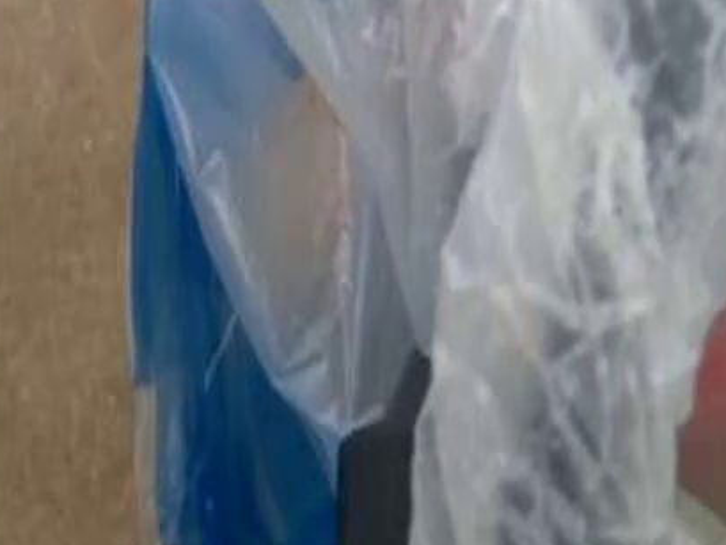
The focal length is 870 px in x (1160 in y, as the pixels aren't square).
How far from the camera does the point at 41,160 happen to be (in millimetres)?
464

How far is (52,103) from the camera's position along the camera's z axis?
1.565 ft

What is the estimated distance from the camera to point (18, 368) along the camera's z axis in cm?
42.2

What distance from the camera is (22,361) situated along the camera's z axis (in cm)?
42.4

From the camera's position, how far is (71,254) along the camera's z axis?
1.477 ft

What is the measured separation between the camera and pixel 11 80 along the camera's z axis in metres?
0.476

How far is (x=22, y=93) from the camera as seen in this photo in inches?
18.69
